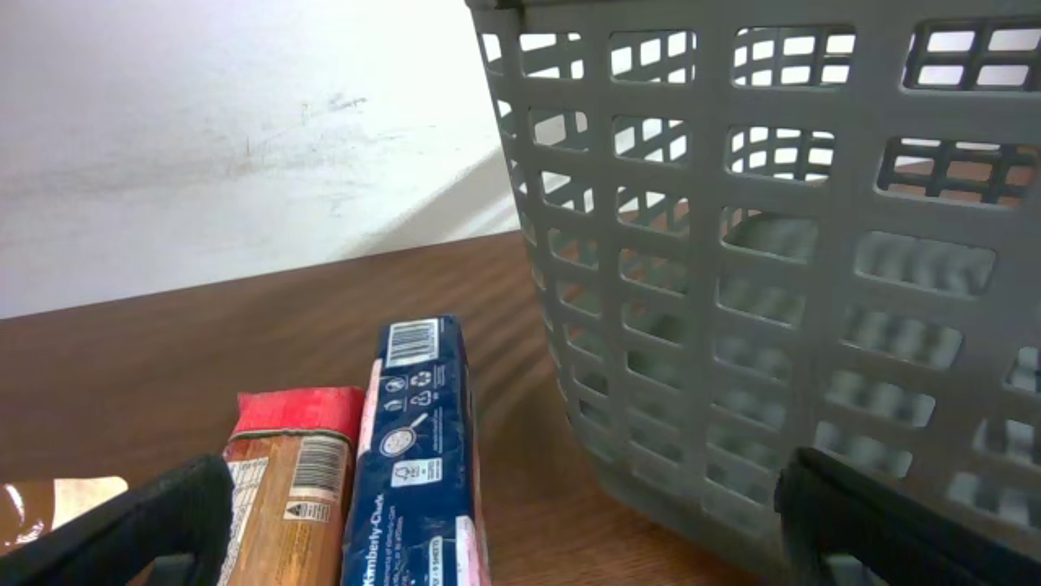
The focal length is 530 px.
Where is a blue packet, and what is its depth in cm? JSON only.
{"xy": [413, 534], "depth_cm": 20.4}
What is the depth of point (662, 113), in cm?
14.2
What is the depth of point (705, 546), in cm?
26.2
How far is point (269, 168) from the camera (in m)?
0.537
